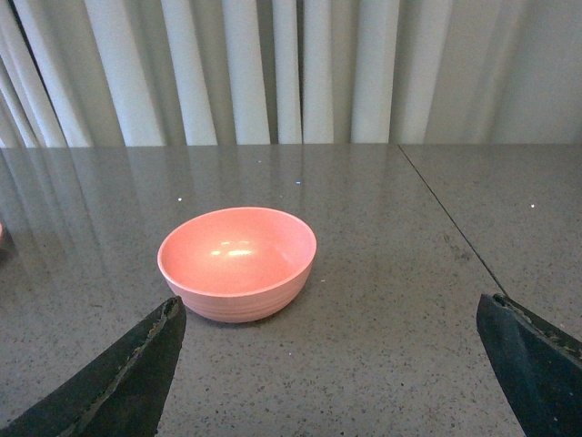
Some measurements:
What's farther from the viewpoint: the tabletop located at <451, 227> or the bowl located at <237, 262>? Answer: The tabletop
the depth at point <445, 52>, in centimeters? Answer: Roughly 63.2 cm
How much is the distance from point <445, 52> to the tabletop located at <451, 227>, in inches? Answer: Roughly 14.8 in
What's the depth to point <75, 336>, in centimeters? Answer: Roughly 28.9 cm
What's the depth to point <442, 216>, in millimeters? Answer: Roughly 454 mm
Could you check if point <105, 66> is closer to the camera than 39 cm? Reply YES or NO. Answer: NO
